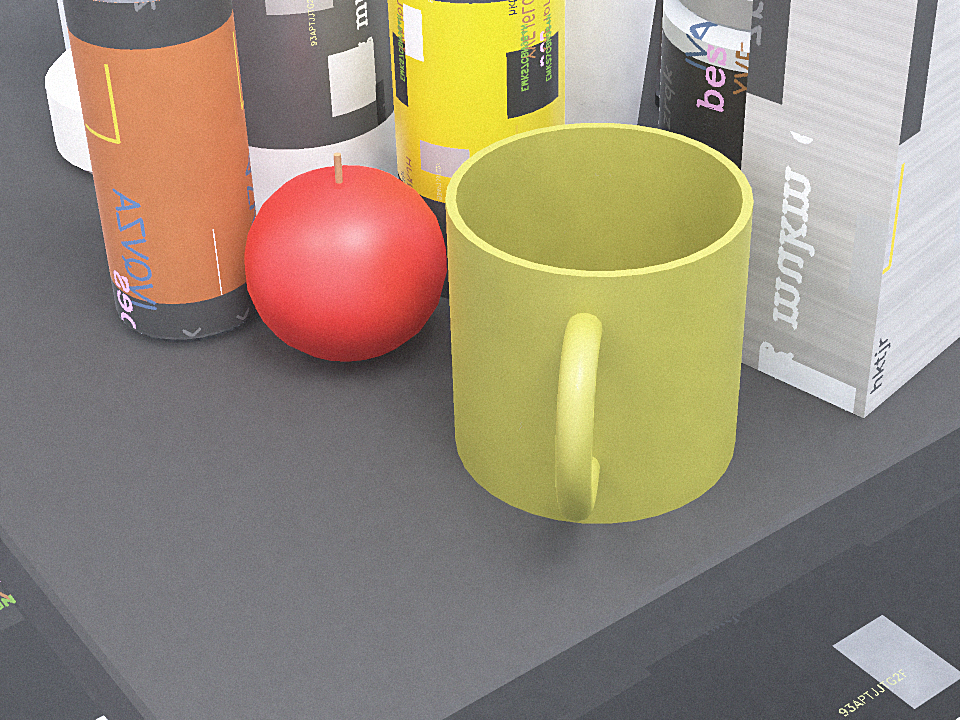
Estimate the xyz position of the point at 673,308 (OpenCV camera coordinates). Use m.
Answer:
(0.054, -0.014, 0.486)

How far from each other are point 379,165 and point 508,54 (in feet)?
0.346

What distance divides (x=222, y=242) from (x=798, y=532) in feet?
0.702

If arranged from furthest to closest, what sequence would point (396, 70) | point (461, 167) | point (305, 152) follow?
point (305, 152) > point (396, 70) > point (461, 167)

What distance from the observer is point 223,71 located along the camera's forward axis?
0.562m

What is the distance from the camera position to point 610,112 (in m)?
0.698

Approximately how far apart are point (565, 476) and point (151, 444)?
159mm

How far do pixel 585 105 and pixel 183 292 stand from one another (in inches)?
7.50

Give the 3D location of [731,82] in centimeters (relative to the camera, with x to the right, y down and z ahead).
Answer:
(9.1, -10.0, 62.8)

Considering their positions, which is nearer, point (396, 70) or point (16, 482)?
point (16, 482)

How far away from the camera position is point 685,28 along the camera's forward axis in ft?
2.081

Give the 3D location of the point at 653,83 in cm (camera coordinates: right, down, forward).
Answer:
(7.6, -12.1, 76.6)

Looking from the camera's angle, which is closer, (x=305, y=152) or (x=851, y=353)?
(x=851, y=353)

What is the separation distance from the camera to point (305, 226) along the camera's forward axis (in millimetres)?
562

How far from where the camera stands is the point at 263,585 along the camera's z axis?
508 mm

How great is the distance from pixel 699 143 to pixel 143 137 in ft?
0.581

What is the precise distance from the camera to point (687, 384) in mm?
505

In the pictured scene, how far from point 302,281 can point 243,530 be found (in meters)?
0.085

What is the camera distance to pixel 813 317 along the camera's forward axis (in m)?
0.560

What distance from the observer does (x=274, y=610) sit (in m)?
0.499

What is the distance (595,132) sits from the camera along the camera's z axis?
21.54 inches

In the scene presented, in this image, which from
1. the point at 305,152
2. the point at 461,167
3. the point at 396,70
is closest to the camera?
the point at 461,167
